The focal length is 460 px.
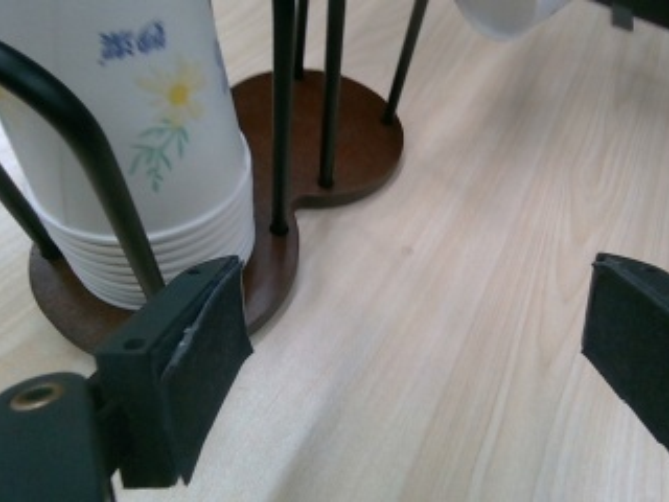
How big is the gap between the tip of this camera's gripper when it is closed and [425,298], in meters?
0.100

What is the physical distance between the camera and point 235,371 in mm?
96

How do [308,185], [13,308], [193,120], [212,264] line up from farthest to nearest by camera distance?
1. [308,185]
2. [13,308]
3. [193,120]
4. [212,264]

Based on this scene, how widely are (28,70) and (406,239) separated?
0.174 metres

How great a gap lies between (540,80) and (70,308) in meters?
0.332

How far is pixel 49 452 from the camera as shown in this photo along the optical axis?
5.4 centimetres

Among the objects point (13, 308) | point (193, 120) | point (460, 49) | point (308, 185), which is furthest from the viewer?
point (460, 49)

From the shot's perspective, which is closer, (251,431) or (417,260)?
(251,431)

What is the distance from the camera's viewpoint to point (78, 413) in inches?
2.37

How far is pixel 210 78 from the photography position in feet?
0.422

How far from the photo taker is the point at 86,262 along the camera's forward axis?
0.157 meters

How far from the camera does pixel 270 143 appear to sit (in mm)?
243

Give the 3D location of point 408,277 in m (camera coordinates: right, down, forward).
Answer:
(0.036, 0.012, 0.214)

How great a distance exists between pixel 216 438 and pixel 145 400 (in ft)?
0.361

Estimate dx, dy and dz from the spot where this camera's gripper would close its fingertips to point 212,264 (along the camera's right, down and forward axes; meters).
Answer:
(-0.044, -0.005, -0.016)

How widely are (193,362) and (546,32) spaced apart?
1.382ft

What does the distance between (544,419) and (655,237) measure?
0.142m

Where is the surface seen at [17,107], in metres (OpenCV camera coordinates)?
(-0.077, -0.035, 0.117)

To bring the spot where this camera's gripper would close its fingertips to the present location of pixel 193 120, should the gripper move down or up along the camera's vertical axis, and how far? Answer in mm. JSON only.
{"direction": "up", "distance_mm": 43}

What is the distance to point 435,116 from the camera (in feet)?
0.955

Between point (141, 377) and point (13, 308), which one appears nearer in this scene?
point (141, 377)

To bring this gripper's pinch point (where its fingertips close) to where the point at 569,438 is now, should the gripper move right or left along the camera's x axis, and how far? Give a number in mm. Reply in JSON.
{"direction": "right", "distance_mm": 76}

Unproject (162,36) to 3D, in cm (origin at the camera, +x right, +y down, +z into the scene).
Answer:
(-4.0, -5.0, 10.9)

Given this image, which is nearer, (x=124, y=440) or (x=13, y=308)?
(x=124, y=440)

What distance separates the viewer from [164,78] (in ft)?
0.379

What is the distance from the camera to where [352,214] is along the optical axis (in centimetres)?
23.4

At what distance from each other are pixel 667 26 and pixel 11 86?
57.2cm
